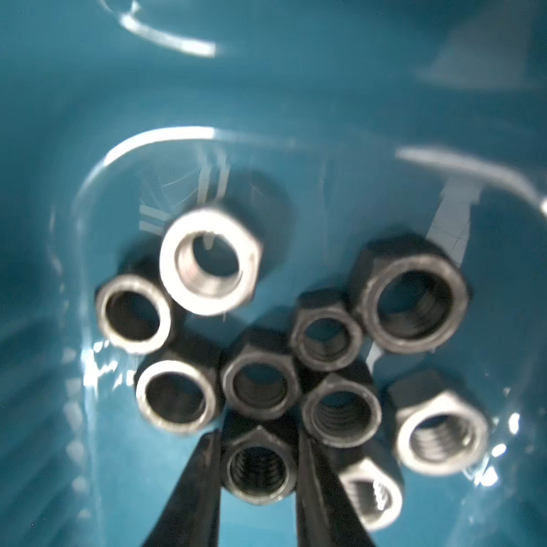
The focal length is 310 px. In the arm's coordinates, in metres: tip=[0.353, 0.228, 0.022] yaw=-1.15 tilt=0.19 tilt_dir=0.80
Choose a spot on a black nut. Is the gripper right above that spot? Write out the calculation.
Black nut: pixel (258, 466)
Going straight down, the gripper lands at: (265, 448)
Gap right in the image: about -0.001 m
Gap up in the image: about -0.001 m
Image right, in the arm's axes = (cos(yaw), sin(yaw)) = (cos(-1.15), sin(-1.15)) = (0.408, -0.913)
Image up, in the arm's axes = (-sin(yaw), cos(yaw)) = (0.913, 0.408)
Move = gap right * image right + gap up * image up = -0.001 * (0.408, -0.913) + (-0.001) * (0.913, 0.408) = (-0.001, 0.001) m
Target = tip + move = (0.353, 0.228) + (-0.001, 0.001) = (0.352, 0.229) m
Length of the move = sqrt((-0.001)^2 + 0.001^2) = 0.001 m
Lined up (within 0.02 m)? 0.001 < 0.02, so yes
